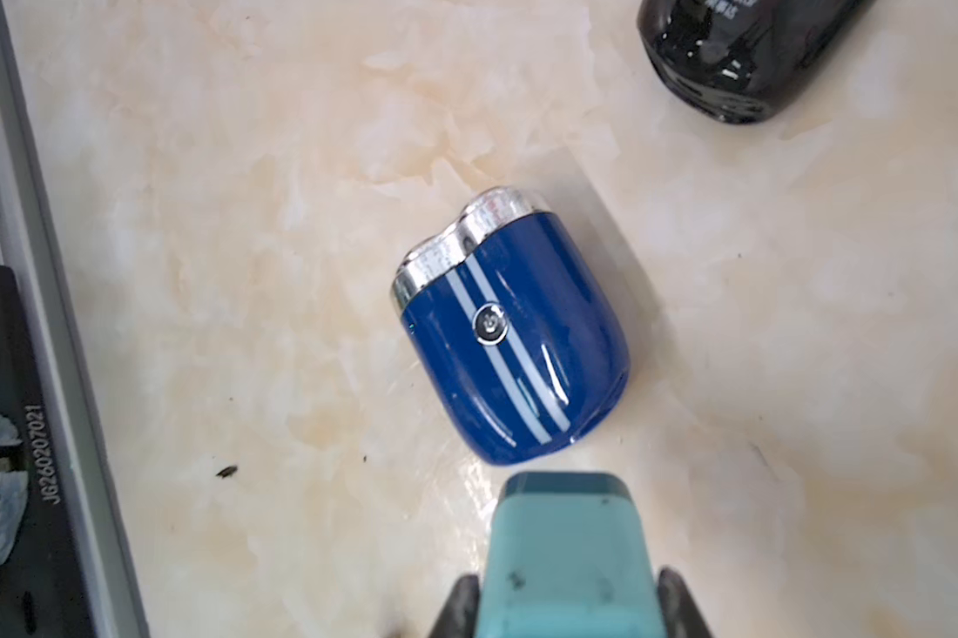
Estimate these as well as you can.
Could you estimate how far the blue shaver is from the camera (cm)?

Its depth is about 15.8 centimeters.

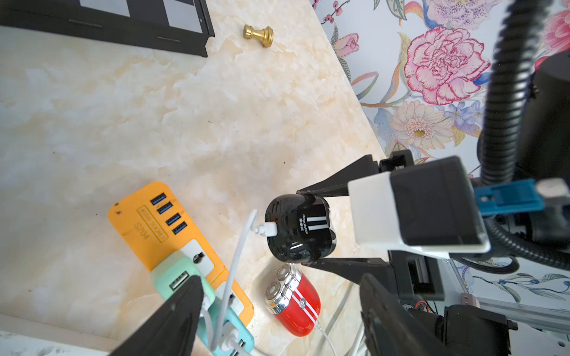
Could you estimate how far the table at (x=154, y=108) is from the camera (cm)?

Its depth is about 22.9 centimeters.

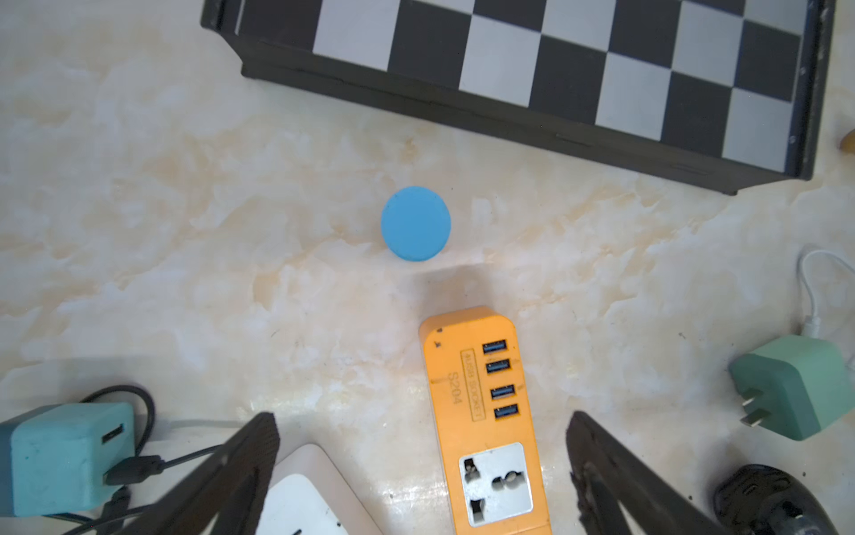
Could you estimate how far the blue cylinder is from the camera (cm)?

Its depth is about 12.5 centimeters.

